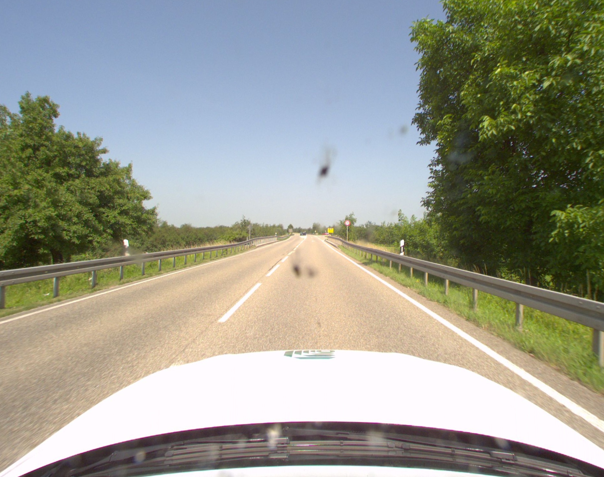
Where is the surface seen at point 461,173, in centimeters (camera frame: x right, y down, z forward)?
(512, -206, 993)

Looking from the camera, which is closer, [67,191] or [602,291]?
[602,291]

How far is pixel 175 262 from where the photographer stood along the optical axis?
1687 centimetres

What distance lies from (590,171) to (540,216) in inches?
73.0

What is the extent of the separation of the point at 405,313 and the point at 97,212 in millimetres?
13625

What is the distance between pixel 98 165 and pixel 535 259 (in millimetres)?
19702

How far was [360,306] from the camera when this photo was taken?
6608mm

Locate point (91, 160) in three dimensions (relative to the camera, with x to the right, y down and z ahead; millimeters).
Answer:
(-9971, -3663, 14856)

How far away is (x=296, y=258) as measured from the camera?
1951 centimetres

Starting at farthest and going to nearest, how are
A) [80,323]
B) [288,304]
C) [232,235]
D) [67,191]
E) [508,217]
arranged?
[232,235] > [67,191] > [508,217] > [288,304] > [80,323]

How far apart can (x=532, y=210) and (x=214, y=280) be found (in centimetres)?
953

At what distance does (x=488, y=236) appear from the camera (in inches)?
411

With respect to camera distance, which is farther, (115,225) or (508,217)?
(115,225)

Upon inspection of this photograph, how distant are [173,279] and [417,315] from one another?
8.09 meters

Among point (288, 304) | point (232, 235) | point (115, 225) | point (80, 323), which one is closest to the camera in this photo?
point (80, 323)

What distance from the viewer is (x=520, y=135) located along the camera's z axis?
7.73 m

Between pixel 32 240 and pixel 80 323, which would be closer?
pixel 80 323

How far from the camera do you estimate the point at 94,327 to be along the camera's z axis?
5.25 metres

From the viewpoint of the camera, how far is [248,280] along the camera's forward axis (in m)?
10.3

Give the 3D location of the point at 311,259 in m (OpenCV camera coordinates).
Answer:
(0.55, 1.24, 18.61)

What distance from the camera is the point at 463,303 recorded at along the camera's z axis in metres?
6.28

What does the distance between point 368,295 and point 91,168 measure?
560 inches

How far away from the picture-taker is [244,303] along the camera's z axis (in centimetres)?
692
